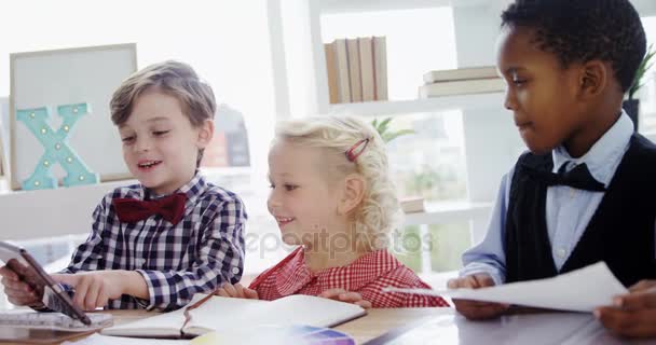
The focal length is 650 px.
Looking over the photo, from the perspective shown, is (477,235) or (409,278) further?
(477,235)

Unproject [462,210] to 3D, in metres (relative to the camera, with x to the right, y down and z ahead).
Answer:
(0.51, 0.14, 2.43)

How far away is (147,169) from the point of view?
1.64m

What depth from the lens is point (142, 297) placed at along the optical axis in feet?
4.42

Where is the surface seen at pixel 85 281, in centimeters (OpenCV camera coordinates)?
(-45, 20, 121)

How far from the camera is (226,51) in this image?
9.69ft

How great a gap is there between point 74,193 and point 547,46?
6.29 feet

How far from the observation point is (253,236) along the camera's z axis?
277cm

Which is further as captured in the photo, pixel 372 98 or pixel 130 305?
pixel 372 98

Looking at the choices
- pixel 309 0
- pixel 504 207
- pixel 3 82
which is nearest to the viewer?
pixel 504 207

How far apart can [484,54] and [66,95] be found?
1.70 metres

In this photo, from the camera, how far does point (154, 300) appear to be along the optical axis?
4.33ft

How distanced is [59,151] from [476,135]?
167 cm

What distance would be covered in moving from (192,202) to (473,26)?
5.21ft

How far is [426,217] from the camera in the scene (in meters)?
2.41

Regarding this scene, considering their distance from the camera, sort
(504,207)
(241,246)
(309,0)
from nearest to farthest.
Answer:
(504,207) < (241,246) < (309,0)

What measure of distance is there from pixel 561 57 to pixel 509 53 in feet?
0.27

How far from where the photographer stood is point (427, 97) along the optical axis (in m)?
2.43

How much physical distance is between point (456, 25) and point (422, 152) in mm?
683

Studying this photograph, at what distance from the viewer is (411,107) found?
2.41 m

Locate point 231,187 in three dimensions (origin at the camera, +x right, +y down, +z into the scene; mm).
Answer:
(-441, 67, 2957)

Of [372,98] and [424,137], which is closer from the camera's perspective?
[372,98]

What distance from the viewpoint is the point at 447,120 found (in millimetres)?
2936
